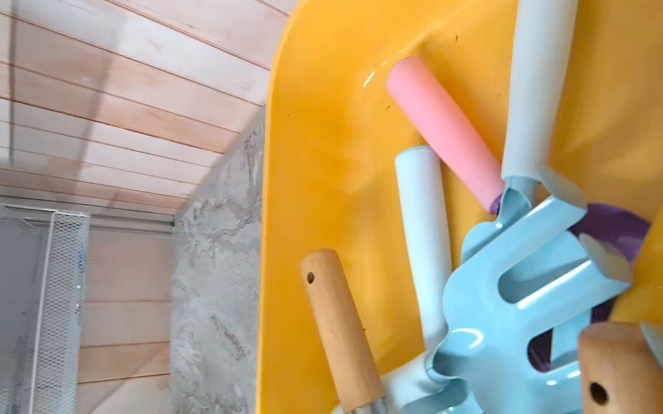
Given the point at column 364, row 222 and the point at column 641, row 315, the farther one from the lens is the point at column 364, row 222.
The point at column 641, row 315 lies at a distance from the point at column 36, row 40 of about 55.5 cm.
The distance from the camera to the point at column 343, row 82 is 28.8 cm.
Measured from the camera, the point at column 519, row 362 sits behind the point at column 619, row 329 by 4.1 cm.
